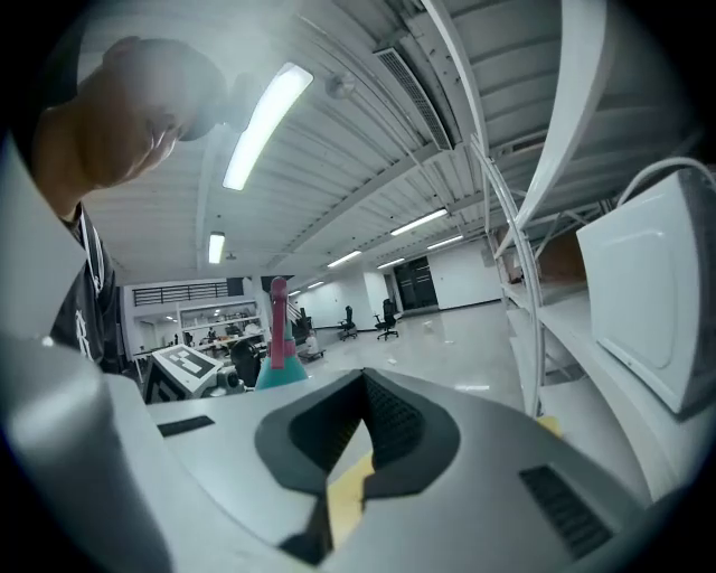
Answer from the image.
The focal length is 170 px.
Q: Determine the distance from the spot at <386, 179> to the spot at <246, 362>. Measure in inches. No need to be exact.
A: The distance separating the spot at <386, 179> and the spot at <246, 362> is roughly 101 in.
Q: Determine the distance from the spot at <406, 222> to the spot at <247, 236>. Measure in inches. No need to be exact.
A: The distance separating the spot at <406, 222> and the spot at <247, 236> is roughly 138 in.
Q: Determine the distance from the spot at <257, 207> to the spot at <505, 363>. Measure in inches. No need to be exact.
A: The distance separating the spot at <257, 207> and the spot at <505, 363> is roughly 164 in.
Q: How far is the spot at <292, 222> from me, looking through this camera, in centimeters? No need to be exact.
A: The distance between the lens and the spot at <292, 222> is 281 cm.
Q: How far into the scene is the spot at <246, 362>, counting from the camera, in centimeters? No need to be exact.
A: The z-distance from the camera to the spot at <246, 362> is 112 cm.
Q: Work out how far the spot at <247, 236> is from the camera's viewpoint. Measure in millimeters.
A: The depth of the spot at <247, 236> is 2773 mm.
